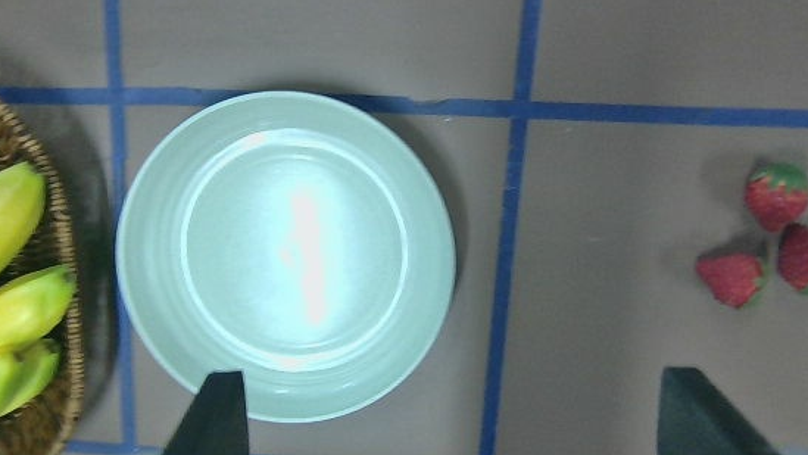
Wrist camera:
(1) Need to move the gripper away from the strawberry at pixel (777, 187) — which way sideways should it go?
Solution: Left.
(2) In the camera frame, which vertical direction should the end effector take to move toward the strawberry at pixel (777, 187): up or down?
Solution: Up.
(3) In image coordinates, is the strawberry at pixel (777, 187) located right or left of the plate at pixel (287, 249)?
Solution: Right.
(4) Will the fingertips go beyond the plate at pixel (287, 249) if the gripper is pushed forward 20 centimetres? True or false?
Solution: False.
